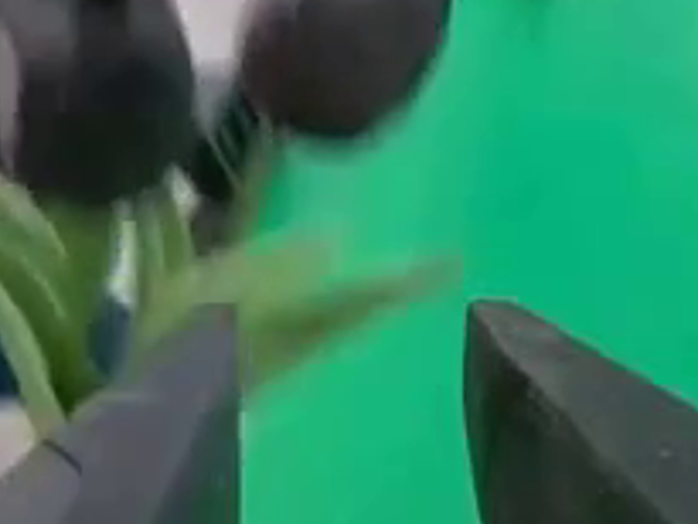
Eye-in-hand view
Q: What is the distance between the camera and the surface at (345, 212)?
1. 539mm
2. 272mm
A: 1.
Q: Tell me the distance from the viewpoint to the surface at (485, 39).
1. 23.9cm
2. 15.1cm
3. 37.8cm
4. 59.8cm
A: 4.
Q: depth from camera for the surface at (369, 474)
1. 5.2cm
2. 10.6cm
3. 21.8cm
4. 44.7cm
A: 4.
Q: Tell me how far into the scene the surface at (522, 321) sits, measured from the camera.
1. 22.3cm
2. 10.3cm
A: 2.
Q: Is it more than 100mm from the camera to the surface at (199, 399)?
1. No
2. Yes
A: 1.
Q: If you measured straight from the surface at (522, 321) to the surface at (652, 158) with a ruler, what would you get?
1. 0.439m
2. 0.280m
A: 1.
